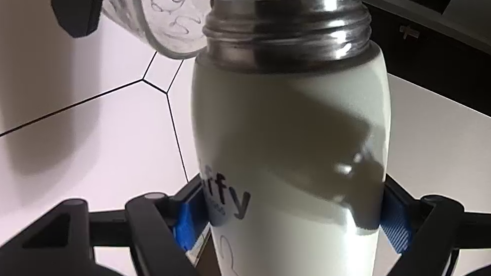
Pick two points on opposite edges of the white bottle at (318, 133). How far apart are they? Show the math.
Physical size ≈ 5.5 cm
Endpoints: (194, 129), (388, 136)
Apparent size = √((388 - 194)² + (136 - 129)²) = 194 px
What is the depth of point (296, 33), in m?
0.09
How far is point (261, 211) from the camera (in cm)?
9.8
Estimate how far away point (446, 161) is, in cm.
136.5
